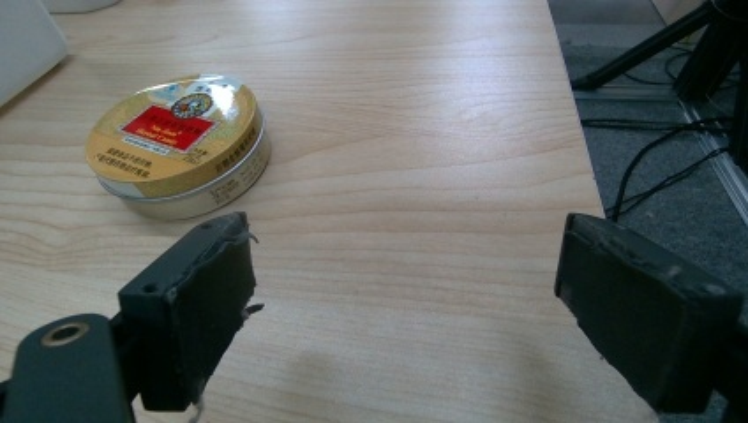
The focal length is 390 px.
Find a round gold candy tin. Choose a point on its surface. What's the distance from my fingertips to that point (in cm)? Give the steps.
Where the fingertips would meet: pixel (403, 233), depth ≈ 11.2 cm
Round gold candy tin: pixel (177, 148), depth ≈ 14.5 cm
Ahead = object depth - fingertip depth = 14.5 - 11.2 = 3.3 cm
Right of the fingertips ≈ -8.3 cm
Down from the fingertips ≈ -3.0 cm
Straight-line distance = √(ahead² + right² + down²) = √(3.3² + (-8.3)² + (-3.0)²) = 9.4 cm
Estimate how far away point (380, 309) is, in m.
0.122
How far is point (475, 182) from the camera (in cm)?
15.3
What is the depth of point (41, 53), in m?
0.229
